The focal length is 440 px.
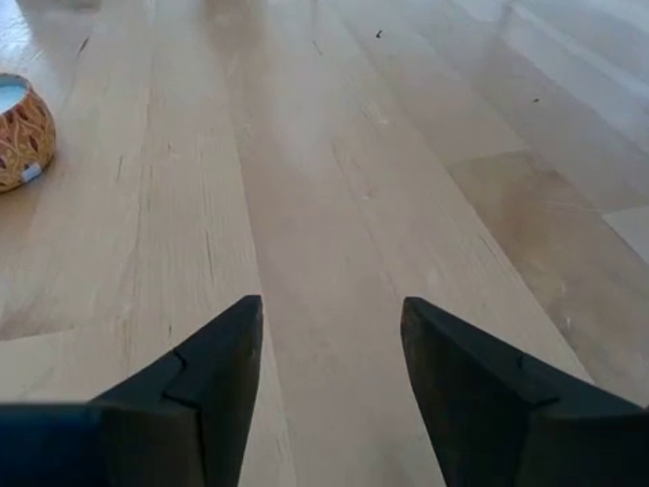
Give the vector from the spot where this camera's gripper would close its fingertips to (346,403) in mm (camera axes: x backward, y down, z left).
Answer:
(-22, 29, -3)

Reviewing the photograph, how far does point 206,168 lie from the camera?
0.209 metres

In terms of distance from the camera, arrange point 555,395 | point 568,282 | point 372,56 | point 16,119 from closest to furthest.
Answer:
point 555,395
point 568,282
point 16,119
point 372,56

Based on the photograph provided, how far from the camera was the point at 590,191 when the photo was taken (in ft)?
0.648

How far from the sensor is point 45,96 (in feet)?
0.849

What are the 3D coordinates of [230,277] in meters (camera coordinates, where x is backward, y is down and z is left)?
(-0.164, 0.013, 0.035)

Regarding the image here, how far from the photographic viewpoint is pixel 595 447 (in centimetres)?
5.0

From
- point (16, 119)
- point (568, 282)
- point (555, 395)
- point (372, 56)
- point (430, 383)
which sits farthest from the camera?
point (372, 56)

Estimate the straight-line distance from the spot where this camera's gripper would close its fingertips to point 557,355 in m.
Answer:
0.080

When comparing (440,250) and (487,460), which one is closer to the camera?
(487,460)

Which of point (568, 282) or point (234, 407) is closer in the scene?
point (234, 407)

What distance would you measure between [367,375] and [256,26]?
28.4 centimetres

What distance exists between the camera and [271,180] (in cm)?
20.3

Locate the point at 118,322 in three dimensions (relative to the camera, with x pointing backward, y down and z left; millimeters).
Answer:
(-150, 28, 72)

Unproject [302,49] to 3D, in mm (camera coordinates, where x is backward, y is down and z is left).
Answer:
(-298, -131, 16)

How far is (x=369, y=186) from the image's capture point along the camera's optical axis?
20.0 cm

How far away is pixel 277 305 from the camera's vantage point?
15.6cm

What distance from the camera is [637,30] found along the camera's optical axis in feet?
1.016

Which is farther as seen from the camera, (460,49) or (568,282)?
(460,49)

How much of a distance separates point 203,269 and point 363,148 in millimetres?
101

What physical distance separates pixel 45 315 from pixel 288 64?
0.679ft

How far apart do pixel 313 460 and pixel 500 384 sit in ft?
0.237

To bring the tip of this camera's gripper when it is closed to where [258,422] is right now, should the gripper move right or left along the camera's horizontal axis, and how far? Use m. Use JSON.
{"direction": "left", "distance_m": 0.023}

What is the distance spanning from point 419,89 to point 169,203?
157 mm

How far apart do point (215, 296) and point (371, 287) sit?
0.184 ft

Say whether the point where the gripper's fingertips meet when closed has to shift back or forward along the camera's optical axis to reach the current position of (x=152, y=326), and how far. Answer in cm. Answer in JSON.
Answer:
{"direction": "forward", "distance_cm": 3.9}

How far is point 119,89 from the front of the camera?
10.35 inches
